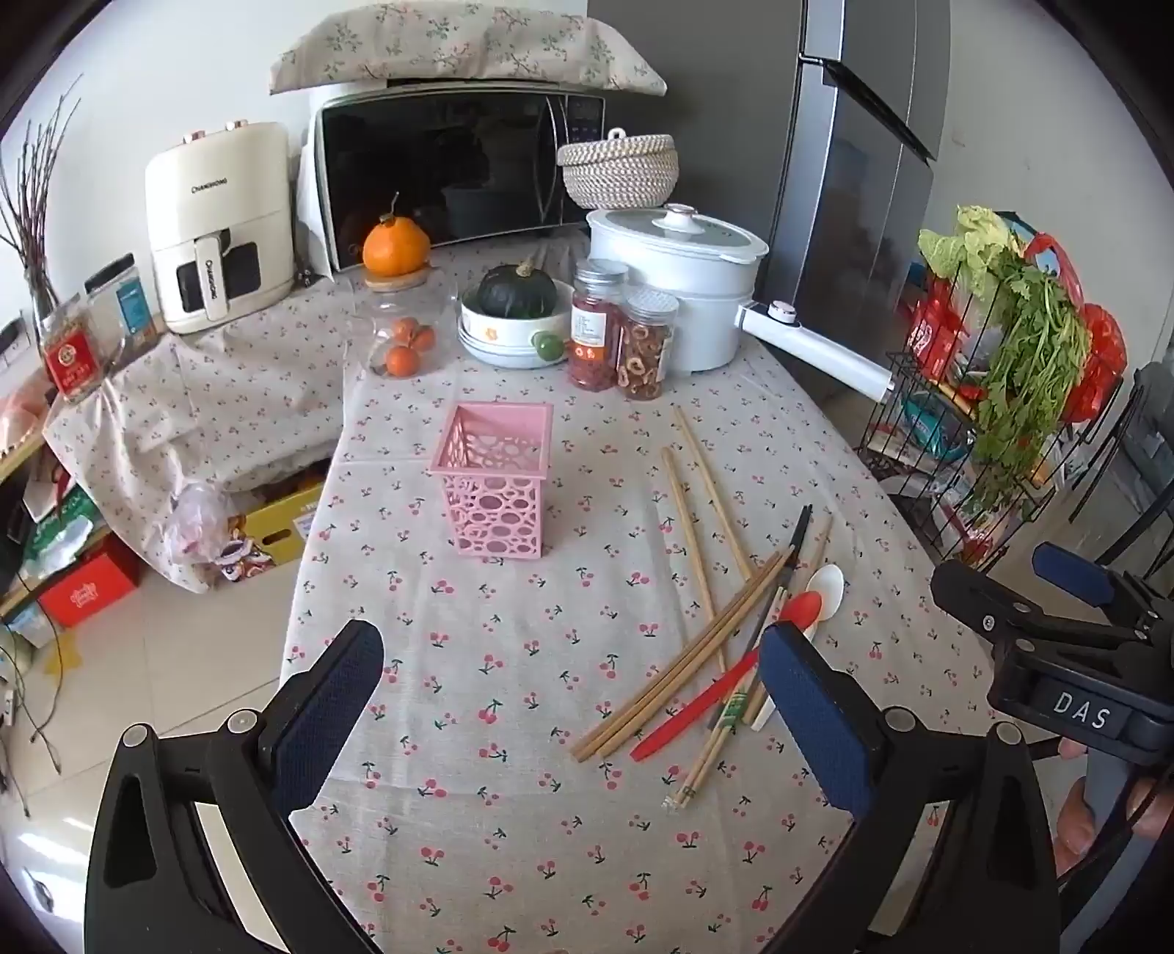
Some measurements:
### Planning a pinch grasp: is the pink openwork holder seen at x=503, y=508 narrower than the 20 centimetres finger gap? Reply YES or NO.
YES.

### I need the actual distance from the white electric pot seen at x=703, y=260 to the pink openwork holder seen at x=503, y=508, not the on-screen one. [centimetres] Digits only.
35.0

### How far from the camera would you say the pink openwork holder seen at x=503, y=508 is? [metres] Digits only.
0.312

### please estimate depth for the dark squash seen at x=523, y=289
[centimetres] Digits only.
50.6

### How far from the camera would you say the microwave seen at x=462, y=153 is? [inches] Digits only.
19.4

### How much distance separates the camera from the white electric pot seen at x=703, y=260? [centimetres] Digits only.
43.3

